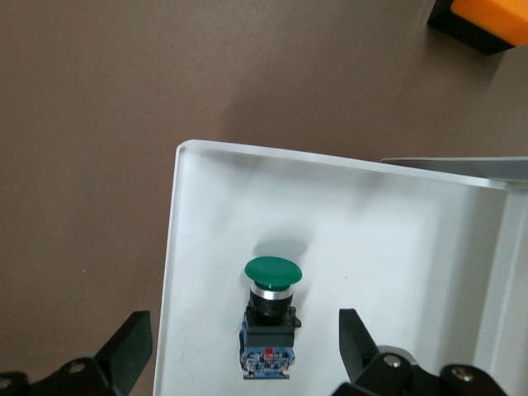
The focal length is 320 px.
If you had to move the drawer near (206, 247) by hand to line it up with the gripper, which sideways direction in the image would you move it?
right
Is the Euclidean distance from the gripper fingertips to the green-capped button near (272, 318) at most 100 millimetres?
yes
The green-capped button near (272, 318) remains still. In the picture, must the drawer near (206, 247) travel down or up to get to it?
down
